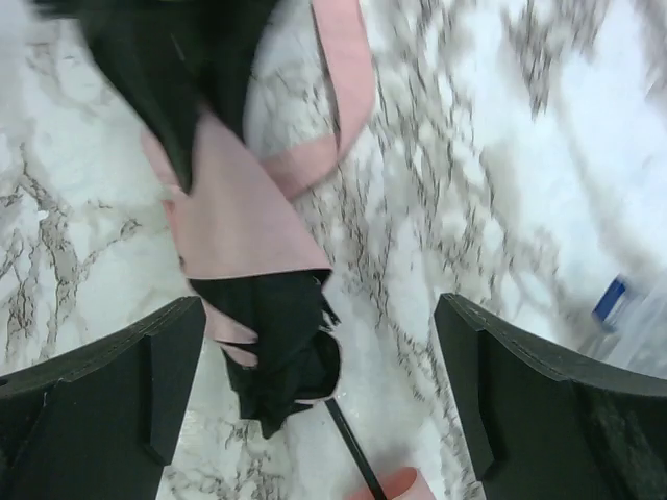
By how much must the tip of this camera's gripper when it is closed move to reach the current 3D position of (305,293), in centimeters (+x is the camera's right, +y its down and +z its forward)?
(-0.9, 0.0, 5.2)

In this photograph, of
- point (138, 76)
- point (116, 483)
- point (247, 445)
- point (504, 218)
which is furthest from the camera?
point (504, 218)

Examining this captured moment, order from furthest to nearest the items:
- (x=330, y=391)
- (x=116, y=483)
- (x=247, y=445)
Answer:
(x=247, y=445)
(x=330, y=391)
(x=116, y=483)

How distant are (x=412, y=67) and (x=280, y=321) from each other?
0.598 feet

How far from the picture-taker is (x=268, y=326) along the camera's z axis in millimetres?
195

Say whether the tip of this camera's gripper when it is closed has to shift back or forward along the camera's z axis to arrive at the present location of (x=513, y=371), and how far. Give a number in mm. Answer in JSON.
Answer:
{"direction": "back", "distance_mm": 62}

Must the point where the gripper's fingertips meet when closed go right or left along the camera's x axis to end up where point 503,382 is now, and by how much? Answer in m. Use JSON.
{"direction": "right", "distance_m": 0.044}

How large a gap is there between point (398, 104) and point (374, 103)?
1.5 centimetres

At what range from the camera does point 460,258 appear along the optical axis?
10.12 inches

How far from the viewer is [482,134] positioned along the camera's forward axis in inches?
10.36

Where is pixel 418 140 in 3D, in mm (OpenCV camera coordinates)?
(52, -71, 260)

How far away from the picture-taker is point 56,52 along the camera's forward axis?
244 mm

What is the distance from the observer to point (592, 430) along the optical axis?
6.0 centimetres

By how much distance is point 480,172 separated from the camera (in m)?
0.262

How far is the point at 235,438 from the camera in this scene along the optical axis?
9.44 inches

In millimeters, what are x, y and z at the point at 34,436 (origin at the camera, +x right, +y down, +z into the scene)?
(-49, 30, 65)

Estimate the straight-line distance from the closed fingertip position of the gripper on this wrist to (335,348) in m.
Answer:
0.072

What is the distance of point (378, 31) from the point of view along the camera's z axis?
0.262 m

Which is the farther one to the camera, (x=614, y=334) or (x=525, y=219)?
(x=525, y=219)

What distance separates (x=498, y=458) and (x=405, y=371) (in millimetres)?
156

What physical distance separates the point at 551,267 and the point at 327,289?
0.145 meters

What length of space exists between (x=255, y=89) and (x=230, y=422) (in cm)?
20.2

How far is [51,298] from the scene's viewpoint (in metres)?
0.236

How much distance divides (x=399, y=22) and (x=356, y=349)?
0.690ft

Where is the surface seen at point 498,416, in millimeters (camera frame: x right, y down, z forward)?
(38, 39, 96)

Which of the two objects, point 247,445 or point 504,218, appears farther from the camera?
point 504,218

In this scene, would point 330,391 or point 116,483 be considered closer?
point 116,483
